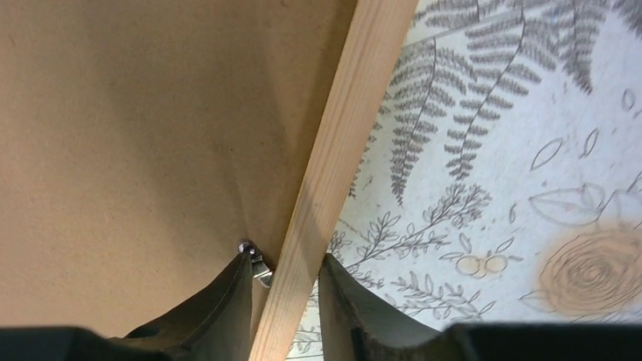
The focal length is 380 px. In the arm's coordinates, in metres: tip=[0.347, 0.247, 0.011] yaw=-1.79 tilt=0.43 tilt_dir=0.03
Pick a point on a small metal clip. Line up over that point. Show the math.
Small metal clip: at (264, 274)
Where the gripper would land: (286, 258)
Offset right in the image ≈ -0.010 m
Offset up in the image ≈ -0.009 m
Image right, in the arm's axes = (cos(yaw), sin(yaw)) = (cos(-1.79), sin(-1.79)) = (-0.217, -0.976)
Image up, in the arm's axes = (-sin(yaw), cos(yaw)) = (0.976, -0.217)
Move = offset right × image right + offset up × image up = -0.010 × (-0.217, -0.976) + (-0.009) × (0.976, -0.217) = (-0.007, 0.012) m
Goal = tip + move = (0.347, 0.247) + (-0.007, 0.012) = (0.340, 0.259) m
Length of the move = √((-0.007)² + 0.012²) = 0.014 m
Lined up to begin with (within 0.02 m)? 0.014 < 0.02, so yes
